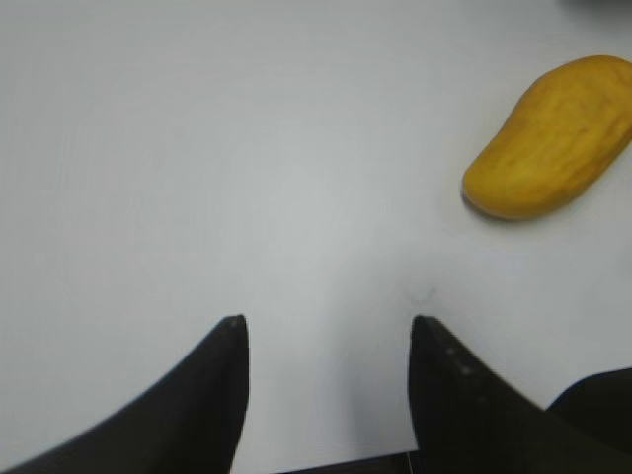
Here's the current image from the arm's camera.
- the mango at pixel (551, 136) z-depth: 25.0 centimeters
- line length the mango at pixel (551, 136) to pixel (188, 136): 20.9 centimeters
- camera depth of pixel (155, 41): 32.1 centimeters
